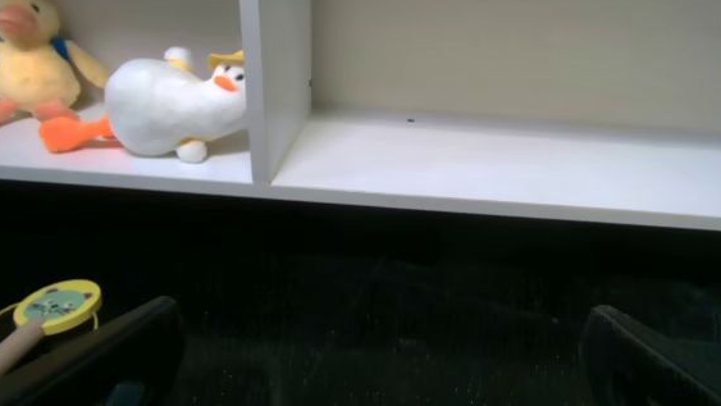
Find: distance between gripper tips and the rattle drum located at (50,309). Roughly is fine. 30 centimeters
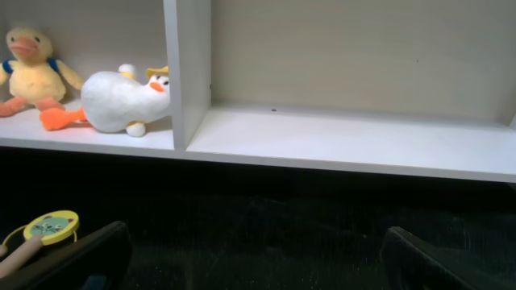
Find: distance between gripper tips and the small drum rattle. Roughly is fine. 30 centimeters
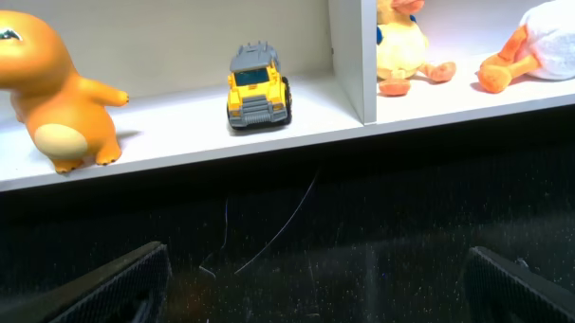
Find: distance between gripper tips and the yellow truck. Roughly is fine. 23 centimeters
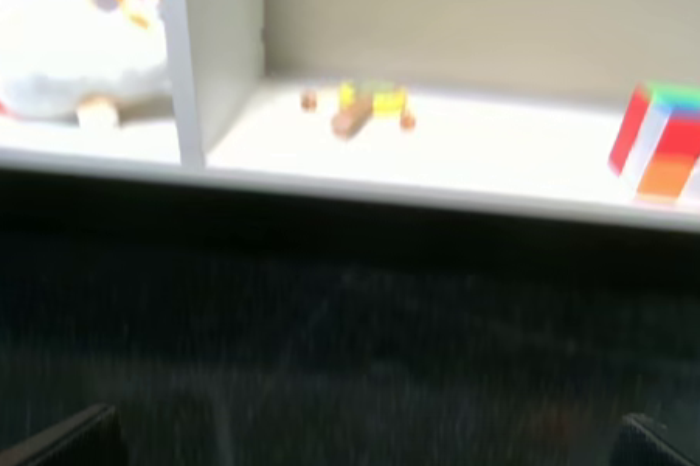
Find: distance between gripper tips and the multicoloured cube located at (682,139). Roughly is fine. 26 centimeters
